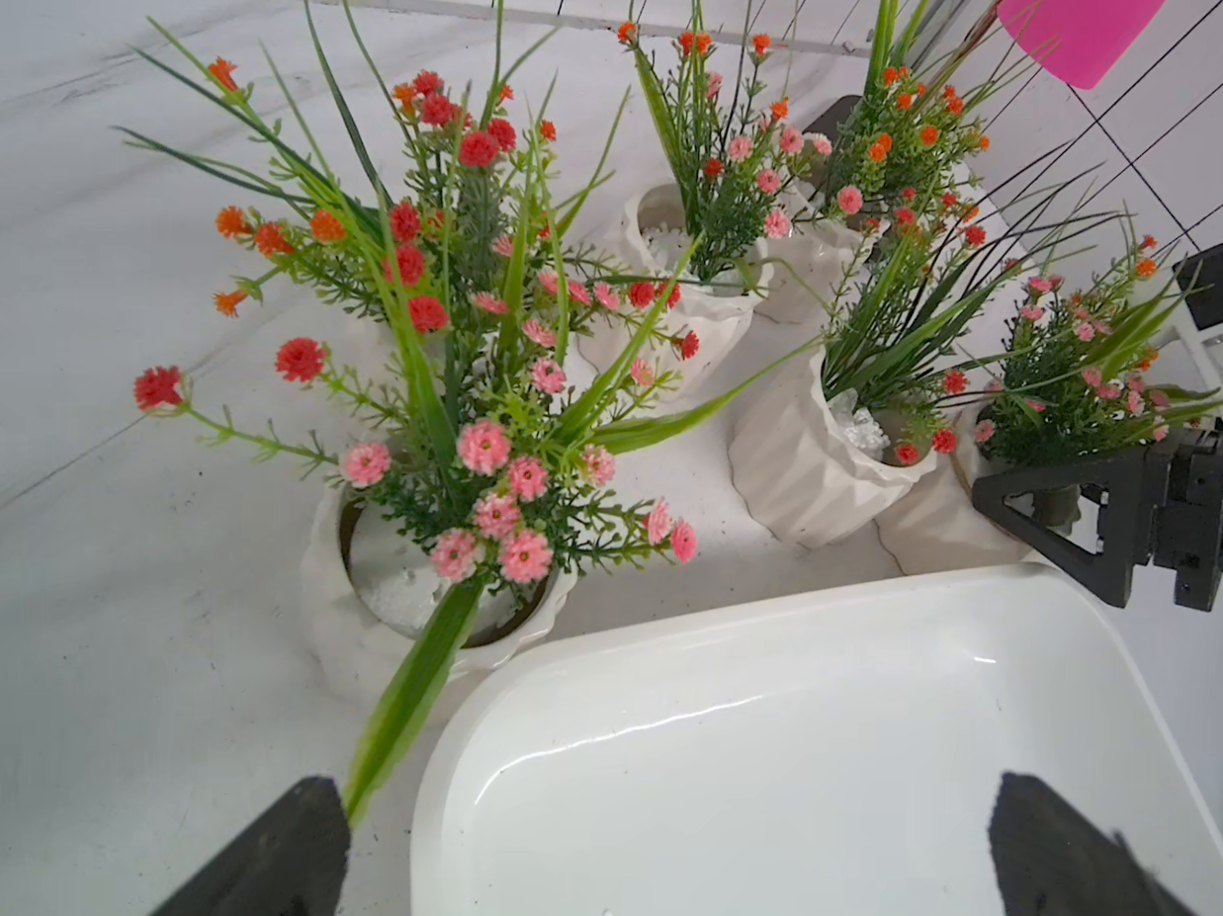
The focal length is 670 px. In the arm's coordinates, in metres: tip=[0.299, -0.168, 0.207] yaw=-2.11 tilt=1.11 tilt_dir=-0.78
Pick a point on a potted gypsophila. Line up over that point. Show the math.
Potted gypsophila: pixel (480, 461)
Where the gripper would land: (451, 855)
Error right in the image ≈ -0.028 m, after correcting for the viewing angle (in raw pixels, the point is right of the landing spot)
Error up in the image ≈ 0.062 m
Image right, in the arm's axes = (cos(yaw), sin(yaw)) = (cos(-2.11), sin(-2.11)) = (-0.513, -0.858)
Image up, in the arm's axes = (-sin(yaw), cos(yaw)) = (0.858, -0.513)
Move = error right × image right + error up × image up = -0.028 × (-0.513, -0.858) + 0.062 × (0.858, -0.513) = (0.068, -0.008) m
New position = tip + move = (0.299, -0.168) + (0.068, -0.008) = (0.367, -0.176) m
Length of the move = √(0.068² + (-0.008)²) = 0.068 m
Lined up already (within 0.02 m)? 0.068 ≥ 0.02, so no
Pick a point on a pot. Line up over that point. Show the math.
Pot: pixel (810, 482)
Where the gripper would land: (451, 855)
Error right in the image ≈ 0.150 m
Error up in the image ≈ 0.153 m
Image right, in the arm's axes = (cos(yaw), sin(yaw)) = (cos(-2.11), sin(-2.11)) = (-0.513, -0.858)
Image up, in the arm's axes = (-sin(yaw), cos(yaw)) = (0.858, -0.513)
Move = error right × image right + error up × image up = 0.150 × (-0.513, -0.858) + 0.153 × (0.858, -0.513) = (0.054, -0.207) m
New position = tip + move = (0.299, -0.168) + (0.054, -0.207) = (0.353, -0.375) m
Length of the move = √(0.054² + (-0.207)²) = 0.214 m
Lined up already (within 0.02 m)? 0.214 ≥ 0.02, so no
